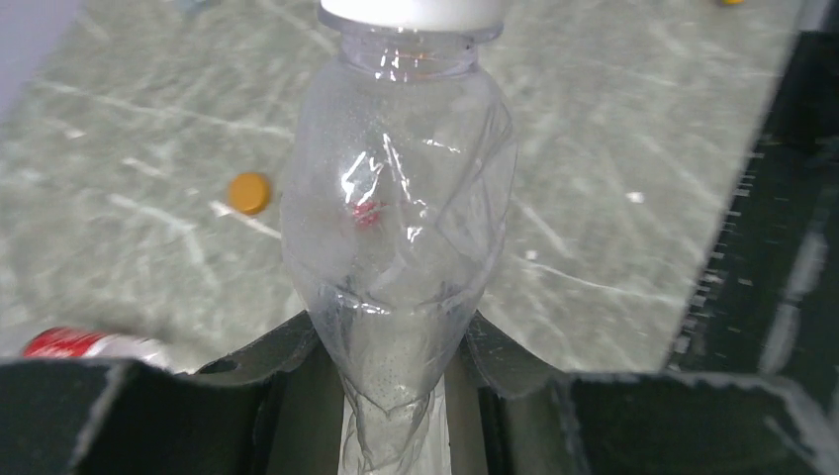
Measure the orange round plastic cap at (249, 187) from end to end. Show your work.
Real size ≈ 4.0 cm
Edges: (249, 172), (249, 214)
Size in pixels = 214 - 172 = 42 px
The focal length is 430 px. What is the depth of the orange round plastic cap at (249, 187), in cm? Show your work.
Depth = focal length × real size / size in pixels = 430 × 4.0 / 42 = 41.0 cm
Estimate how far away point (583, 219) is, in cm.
37.7
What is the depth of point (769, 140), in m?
0.373
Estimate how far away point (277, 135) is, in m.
0.425
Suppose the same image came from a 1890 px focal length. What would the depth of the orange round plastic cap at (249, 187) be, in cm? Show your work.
Depth = focal length × real size / size in pixels = 1890 × 4.0 / 42 = 180.0 cm
